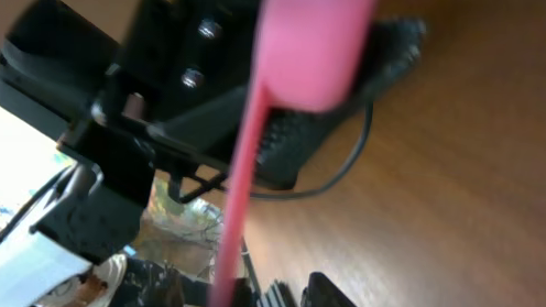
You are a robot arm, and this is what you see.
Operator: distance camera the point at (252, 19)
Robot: about 13 centimeters
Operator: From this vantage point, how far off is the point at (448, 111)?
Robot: about 53 centimeters
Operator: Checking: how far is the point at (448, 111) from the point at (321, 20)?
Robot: about 51 centimeters
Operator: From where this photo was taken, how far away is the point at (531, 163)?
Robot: about 41 centimeters
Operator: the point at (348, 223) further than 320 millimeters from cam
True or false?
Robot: true
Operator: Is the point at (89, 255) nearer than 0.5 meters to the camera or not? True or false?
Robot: true
